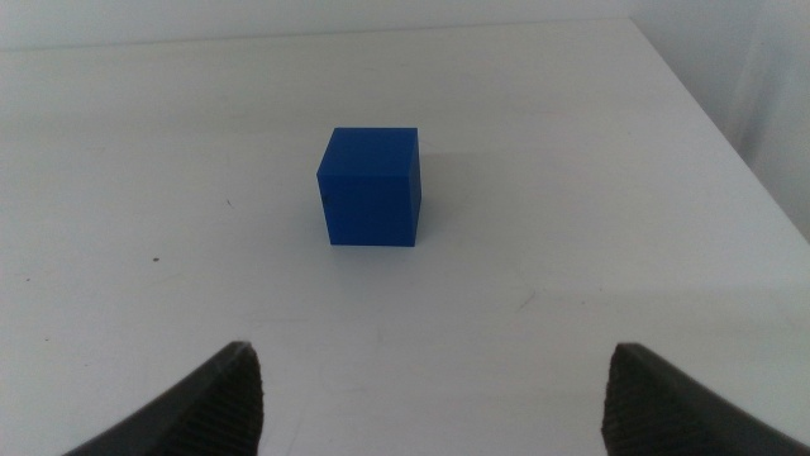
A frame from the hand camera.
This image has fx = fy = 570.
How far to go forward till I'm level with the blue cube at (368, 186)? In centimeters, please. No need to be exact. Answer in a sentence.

Measured along the approach axis, the fingertips are short of the blue cube at (368, 186) by 20 centimeters.

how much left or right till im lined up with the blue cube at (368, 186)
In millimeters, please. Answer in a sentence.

The arm's lateral step to align the jaws with the blue cube at (368, 186) is 26 millimeters to the left.

